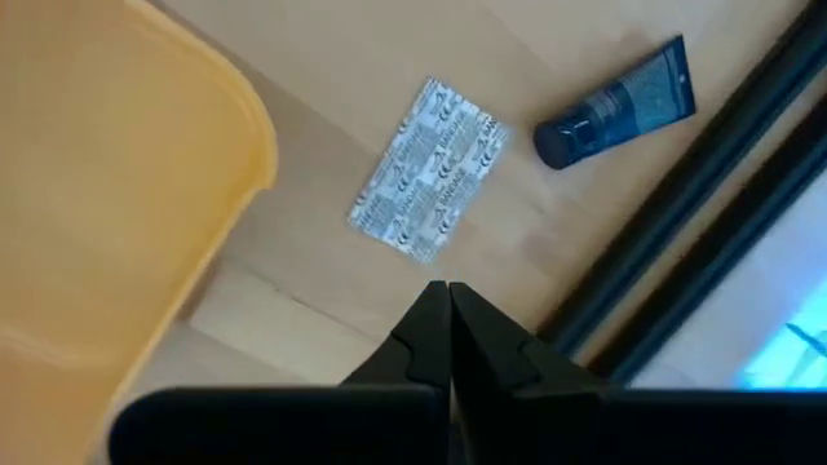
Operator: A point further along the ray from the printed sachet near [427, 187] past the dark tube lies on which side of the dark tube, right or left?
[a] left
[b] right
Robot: b
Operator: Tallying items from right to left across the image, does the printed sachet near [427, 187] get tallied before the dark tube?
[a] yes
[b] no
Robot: b
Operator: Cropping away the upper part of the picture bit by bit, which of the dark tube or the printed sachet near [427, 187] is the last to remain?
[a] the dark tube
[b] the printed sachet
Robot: b
